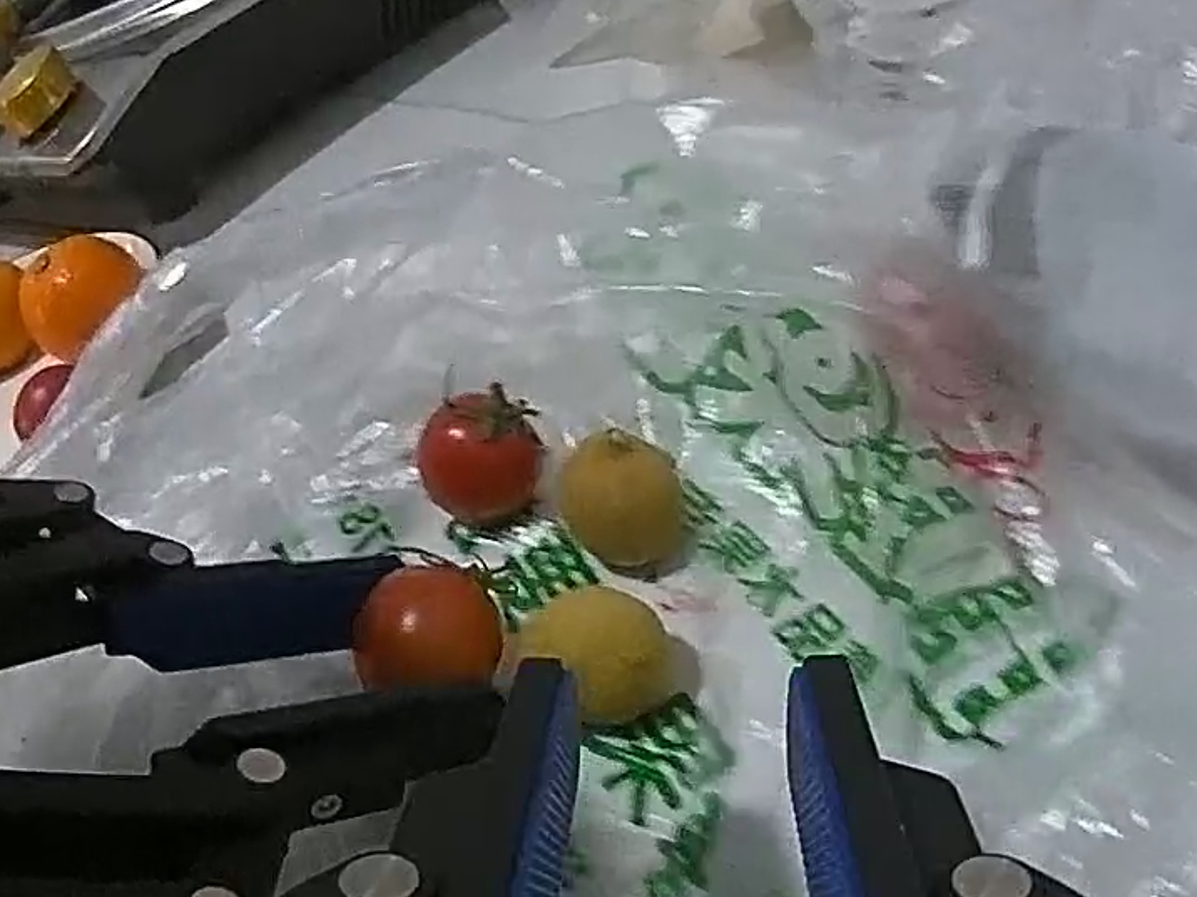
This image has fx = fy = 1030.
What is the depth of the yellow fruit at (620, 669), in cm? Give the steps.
Actual size ≈ 2.6 cm
Endpoints: (551, 600), (661, 710)
Apparent size = √((661 − 551)² + (710 − 600)²) = 156 px
Depth = focal length × actual size / apparent size = 1030 × 2.6 / 156 = 17.2 cm
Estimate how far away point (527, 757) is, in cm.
9.9
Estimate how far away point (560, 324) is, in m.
0.228
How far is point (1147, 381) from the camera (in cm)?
15.9
